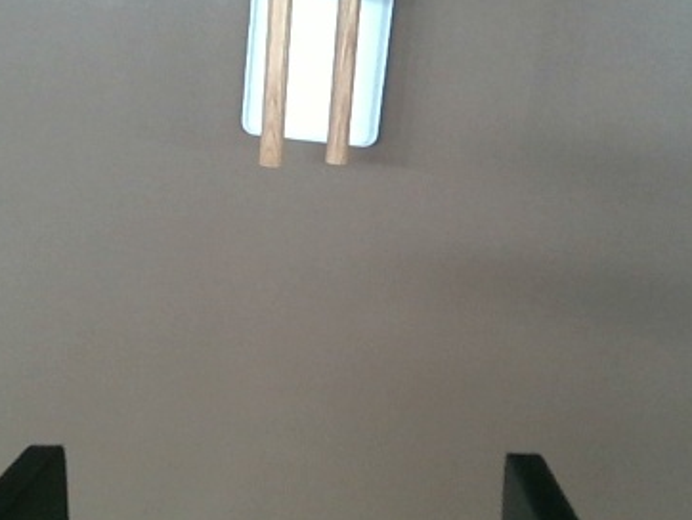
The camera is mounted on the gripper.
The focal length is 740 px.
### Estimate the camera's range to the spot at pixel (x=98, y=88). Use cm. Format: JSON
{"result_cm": 57.1}

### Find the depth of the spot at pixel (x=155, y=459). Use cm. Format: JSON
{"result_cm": 66.2}

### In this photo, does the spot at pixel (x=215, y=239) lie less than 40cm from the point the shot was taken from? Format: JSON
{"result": false}

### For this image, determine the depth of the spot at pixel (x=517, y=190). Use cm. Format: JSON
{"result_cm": 57.7}

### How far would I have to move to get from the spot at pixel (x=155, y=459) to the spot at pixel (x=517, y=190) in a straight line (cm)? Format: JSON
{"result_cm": 38.9}

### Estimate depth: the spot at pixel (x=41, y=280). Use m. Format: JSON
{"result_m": 0.619}

